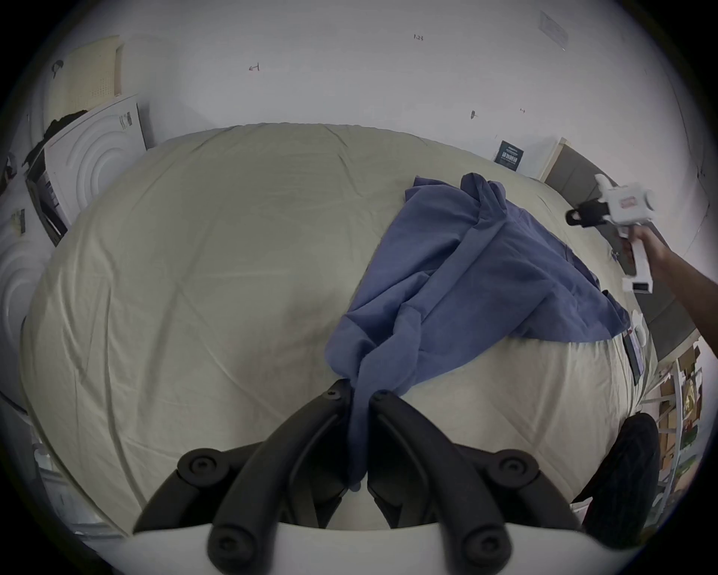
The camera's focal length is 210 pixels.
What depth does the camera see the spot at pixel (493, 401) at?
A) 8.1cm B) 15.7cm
B) 15.7cm
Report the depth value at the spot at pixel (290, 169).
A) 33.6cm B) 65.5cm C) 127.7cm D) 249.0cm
A) 33.6cm
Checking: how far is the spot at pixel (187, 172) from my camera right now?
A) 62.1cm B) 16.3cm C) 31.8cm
C) 31.8cm
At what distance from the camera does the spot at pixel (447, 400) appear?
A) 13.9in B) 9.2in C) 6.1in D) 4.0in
C) 6.1in
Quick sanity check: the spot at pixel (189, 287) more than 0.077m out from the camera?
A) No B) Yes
B) Yes
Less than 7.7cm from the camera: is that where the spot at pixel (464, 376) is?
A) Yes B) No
B) No
